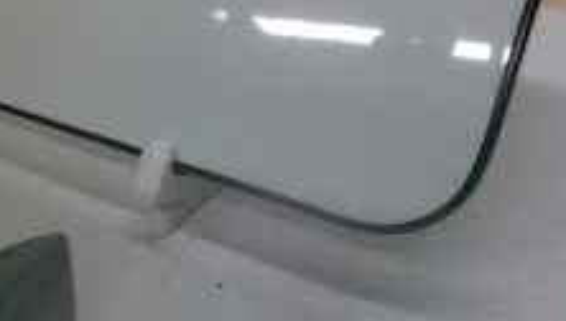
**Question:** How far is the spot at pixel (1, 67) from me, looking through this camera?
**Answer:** It's roughly 0.240 m from the lens.

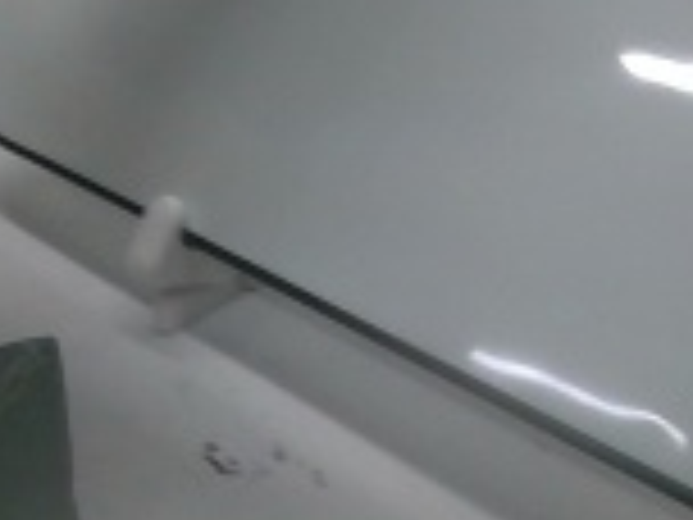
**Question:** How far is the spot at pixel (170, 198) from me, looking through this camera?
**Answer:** It's roughly 0.255 m from the lens.

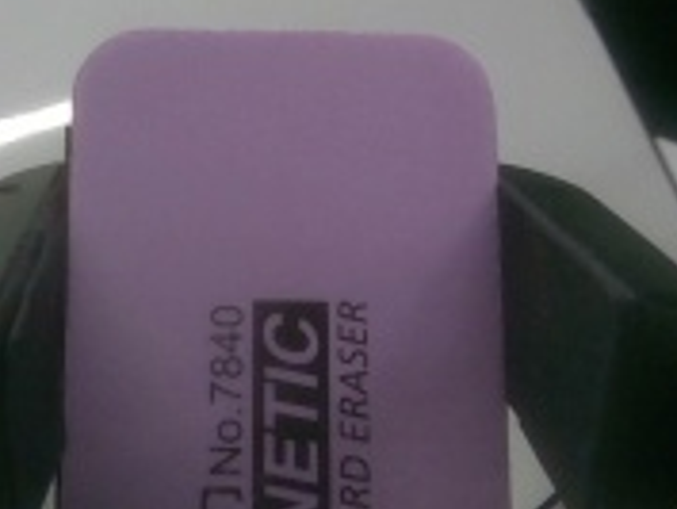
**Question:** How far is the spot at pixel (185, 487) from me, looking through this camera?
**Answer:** It's roughly 0.090 m from the lens.

